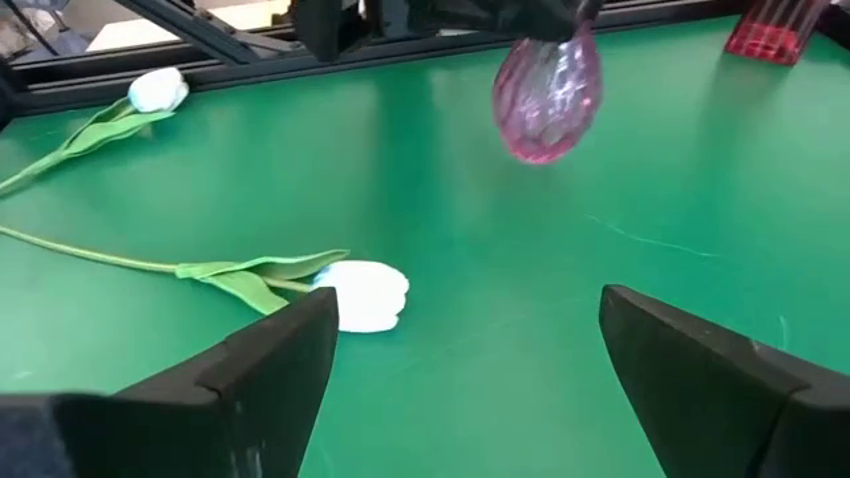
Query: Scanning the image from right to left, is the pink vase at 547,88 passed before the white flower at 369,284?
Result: yes
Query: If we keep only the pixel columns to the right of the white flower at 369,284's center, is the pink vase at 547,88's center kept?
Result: yes
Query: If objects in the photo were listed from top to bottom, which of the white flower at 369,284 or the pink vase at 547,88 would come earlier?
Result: the pink vase
